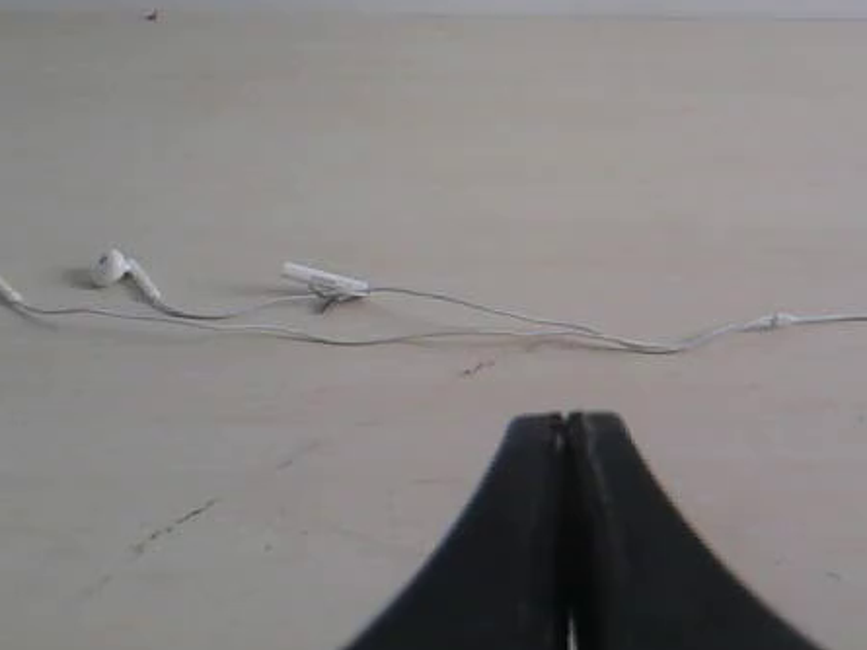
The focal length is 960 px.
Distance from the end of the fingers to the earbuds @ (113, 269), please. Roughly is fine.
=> 14 inches
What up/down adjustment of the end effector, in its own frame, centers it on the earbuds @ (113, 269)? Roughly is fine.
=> 4 inches down
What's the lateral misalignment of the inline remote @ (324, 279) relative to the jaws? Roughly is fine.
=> 4 inches to the left
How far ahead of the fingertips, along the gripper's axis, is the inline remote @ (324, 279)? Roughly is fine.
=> 11 inches
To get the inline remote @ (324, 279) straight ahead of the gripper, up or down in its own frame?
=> down
